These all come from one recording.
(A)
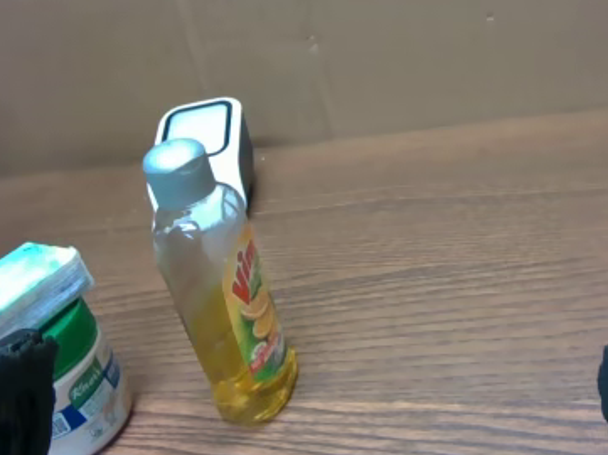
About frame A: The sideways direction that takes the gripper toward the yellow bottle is left.
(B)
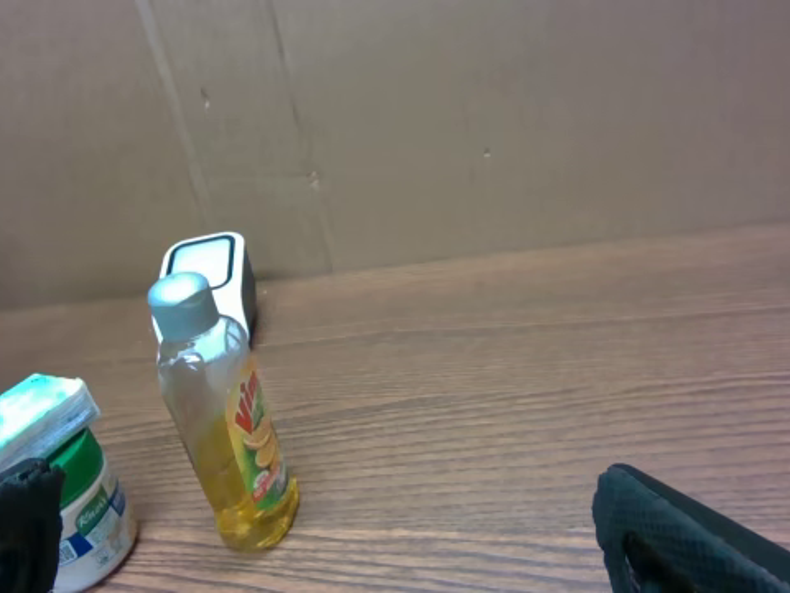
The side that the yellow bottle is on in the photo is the left.
